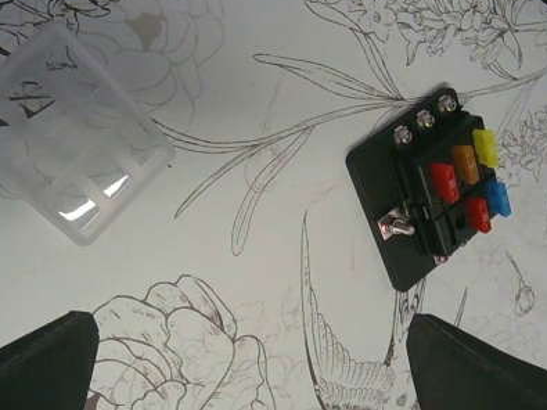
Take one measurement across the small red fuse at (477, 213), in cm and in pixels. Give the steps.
Physical span ≈ 1.9 cm
Edge pixels: (475, 196), (481, 232)
Span in pixels = √((481 - 475)² + (232 - 196)²) = 36 px
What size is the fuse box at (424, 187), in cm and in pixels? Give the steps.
Physical span ≈ 7.1 cm
Edge pixels: (369, 226), (494, 139)
Span in pixels = √((494 - 369)² + (226 - 139)²) = 152 px
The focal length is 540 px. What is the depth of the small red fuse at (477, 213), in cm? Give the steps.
Depth = focal length × physical span / span in pixels = 540 × 1.9 / 36 = 28.5 cm
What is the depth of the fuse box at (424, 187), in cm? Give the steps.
Depth = focal length × physical span / span in pixels = 540 × 7.1 / 152 = 25.2 cm
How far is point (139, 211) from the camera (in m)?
0.215
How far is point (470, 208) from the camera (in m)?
0.272
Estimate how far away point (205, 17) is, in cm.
20.6
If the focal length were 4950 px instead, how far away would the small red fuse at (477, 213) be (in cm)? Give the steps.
Depth = focal length × physical span / span in pixels = 4950 × 1.9 / 36 = 261.2 cm
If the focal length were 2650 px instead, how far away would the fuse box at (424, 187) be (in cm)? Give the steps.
Depth = focal length × physical span / span in pixels = 2650 × 7.1 / 152 = 123.8 cm
